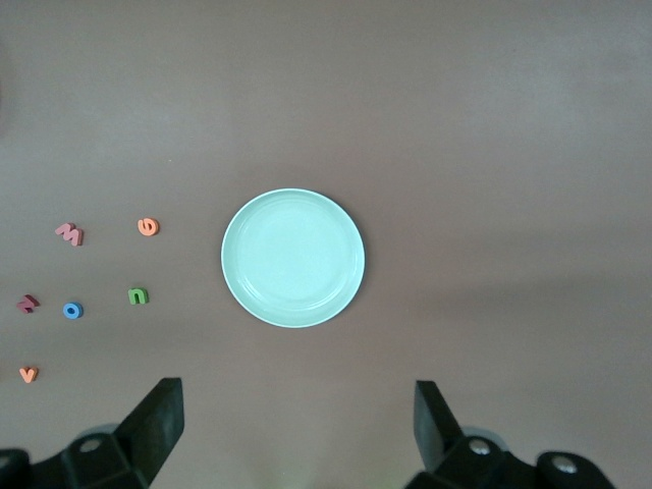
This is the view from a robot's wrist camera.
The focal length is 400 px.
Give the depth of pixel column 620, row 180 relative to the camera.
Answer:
52.4 cm.
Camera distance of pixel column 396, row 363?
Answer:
59.3 cm.
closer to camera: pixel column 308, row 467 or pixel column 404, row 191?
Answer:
Pixel column 404, row 191.
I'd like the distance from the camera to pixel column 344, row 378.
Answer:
60.3 cm.
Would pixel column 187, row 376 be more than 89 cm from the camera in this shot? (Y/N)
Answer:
N.
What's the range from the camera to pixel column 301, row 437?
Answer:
62.8 cm.
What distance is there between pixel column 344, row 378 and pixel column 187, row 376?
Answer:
24.6 cm.
